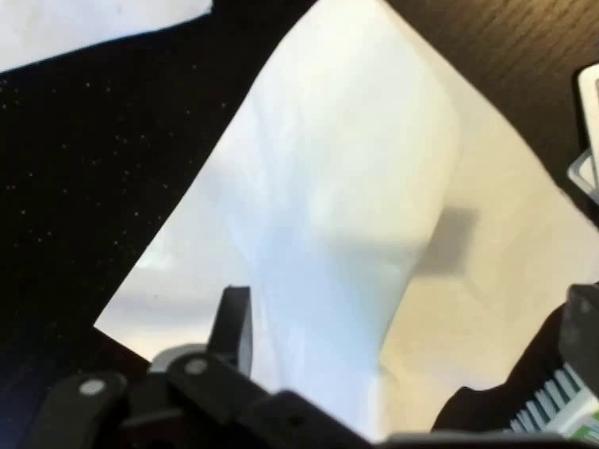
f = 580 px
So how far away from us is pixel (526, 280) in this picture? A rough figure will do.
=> 0.24 meters
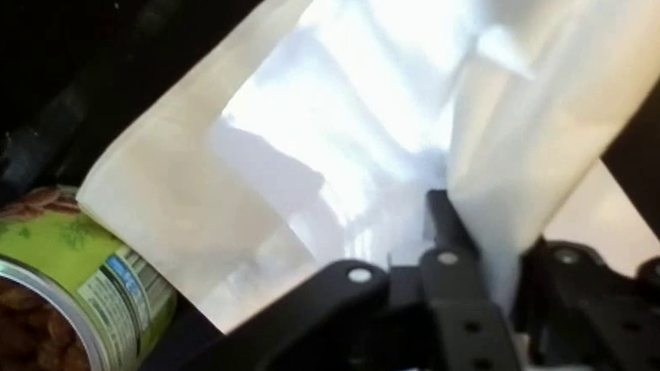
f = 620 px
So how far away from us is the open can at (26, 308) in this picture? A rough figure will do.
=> 0.25 meters
